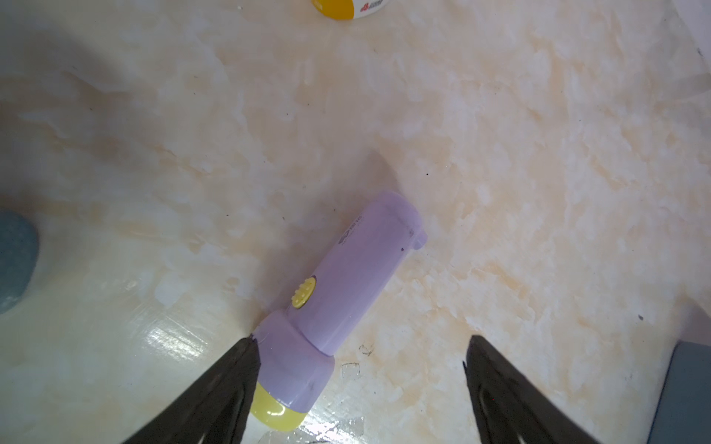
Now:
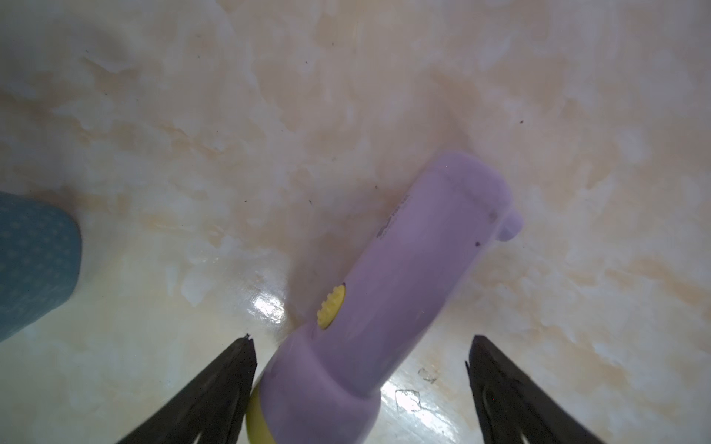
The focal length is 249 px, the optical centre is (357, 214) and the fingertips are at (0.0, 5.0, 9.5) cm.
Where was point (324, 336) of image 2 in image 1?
[298, 314]
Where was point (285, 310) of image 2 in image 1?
[255, 306]
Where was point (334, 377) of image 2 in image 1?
[310, 341]
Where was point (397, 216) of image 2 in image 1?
[353, 230]
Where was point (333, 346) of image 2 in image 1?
[310, 320]
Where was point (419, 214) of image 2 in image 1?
[368, 230]
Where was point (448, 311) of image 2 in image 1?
[381, 300]
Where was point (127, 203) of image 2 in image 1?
[101, 211]
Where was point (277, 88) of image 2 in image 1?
[262, 129]
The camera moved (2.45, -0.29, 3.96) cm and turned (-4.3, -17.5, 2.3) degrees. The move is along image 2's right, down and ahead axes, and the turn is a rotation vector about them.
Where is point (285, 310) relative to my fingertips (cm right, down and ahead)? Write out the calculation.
Match in image 1: (255, 306)
Lens distortion: small
Corrected for the turn = (255, 306) rotated by (4.3, 17.5, -2.3) degrees = (341, 282)
Disparity in x = 341 - 285 = 56 px
Pixels from centre = 341 - 357 = -16 px
Depth = (focal length * move right - pixels from centre * move ahead) / disparity = (249 * 2.45 - (-16) * 3.96) / 56 = (610.05 - (-63.36)) / 56 = 673.41 / 56 = 12.0 cm
Right of the camera: about -3.5 cm
Down from the camera: about 4.4 cm
From the fingertips = (right, down, depth) - fingertips = (-3.5, 4.4, 12.0) - (0.0, 5.0, 9.5) = (-3.5, -0.6, 2.5) cm
Is that point where the fingertips would close? no
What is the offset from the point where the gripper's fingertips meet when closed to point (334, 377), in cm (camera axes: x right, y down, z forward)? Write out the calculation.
Match in image 1: (310, 341)
Lens distortion: small
Corrected for the turn = (310, 341) rotated by (4.3, 17.5, -2.3) degrees = (392, 318)
Disparity in y = 318 - 377 = -59 px
Pixels from centre = 318 - 214 = 104 px
Depth = (focal length * move down - pixels from centre * move ahead) / disparity = (249 * (-0.29) - 104 * 3.96) / (-59) = (-72.21 - 411.84) / (-59) = -484.05 / (-59) = 8.2 cm
Right of the camera: about -0.8 cm
Down from the camera: about 5.0 cm
From the fingertips = (right, down, depth) - fingertips = (-0.8, 5.0, 8.2) - (0.0, 5.0, 9.5) = (-0.8, 0.0, -1.3) cm
Is that point where the fingertips would close? yes
